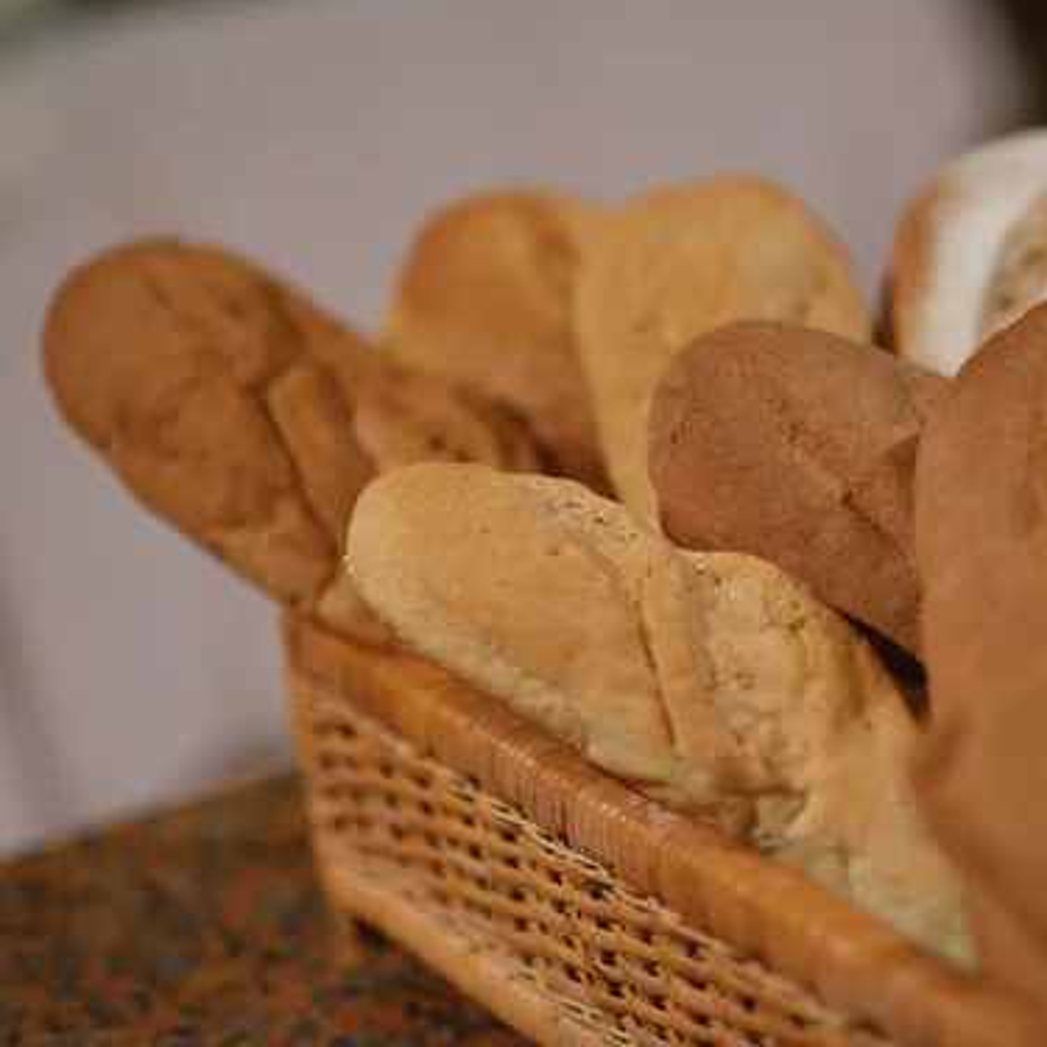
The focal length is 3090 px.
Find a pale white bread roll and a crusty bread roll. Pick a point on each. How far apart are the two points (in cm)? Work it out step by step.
Pale white bread roll: at (1034, 244), depth ≈ 82.2 cm
Crusty bread roll: at (663, 671), depth ≈ 64.3 cm
Difference across the image ≈ 13.6 cm
Depth difference = 82.2 − 64.3 = 17.9 cm
Total distance = √(difference across the image² + depth difference²) = √(13.6² + 17.9²) = 22.5 cm
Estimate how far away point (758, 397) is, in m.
0.697
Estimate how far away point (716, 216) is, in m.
0.810
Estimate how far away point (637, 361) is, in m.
0.797
